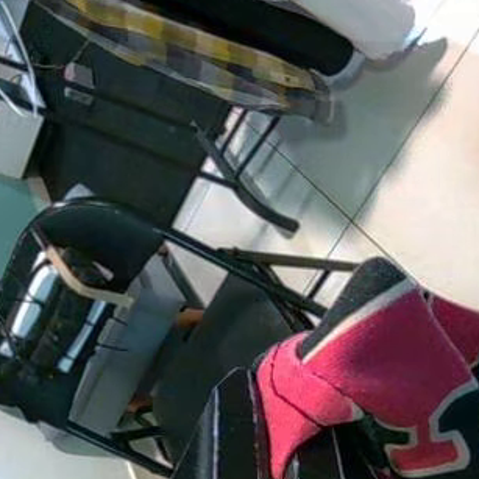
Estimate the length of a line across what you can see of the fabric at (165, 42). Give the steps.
Actual size ≈ 7.8 cm
Opposite edges: (156, 68), (174, 22)
Size in pixels = √((174 − 156)² + (68 − 22)²) = 49 px
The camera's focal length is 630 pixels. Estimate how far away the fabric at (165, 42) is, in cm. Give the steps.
Distance from the camera = focal length × actual size / size in pixels = 630 × 7.8 / 49 = 100.3 cm
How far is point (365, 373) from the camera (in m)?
0.072
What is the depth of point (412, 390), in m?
0.074
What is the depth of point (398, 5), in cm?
116.1
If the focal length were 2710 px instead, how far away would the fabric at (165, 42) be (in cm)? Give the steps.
Distance from the camera = focal length × actual size / size in pixels = 2710 × 7.8 / 49 = 431.4 cm
